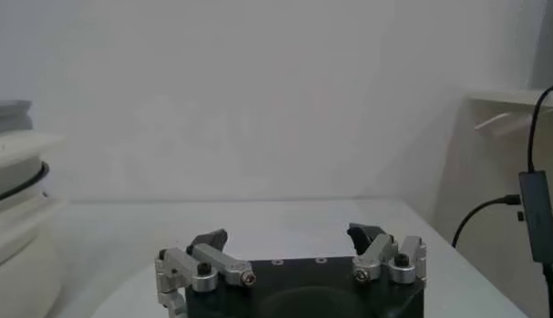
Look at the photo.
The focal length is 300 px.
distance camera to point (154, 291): 13 inches.
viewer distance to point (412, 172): 24 inches.
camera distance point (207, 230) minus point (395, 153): -4 inches.
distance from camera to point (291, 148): 24 inches.
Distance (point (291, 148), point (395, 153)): 8 inches.
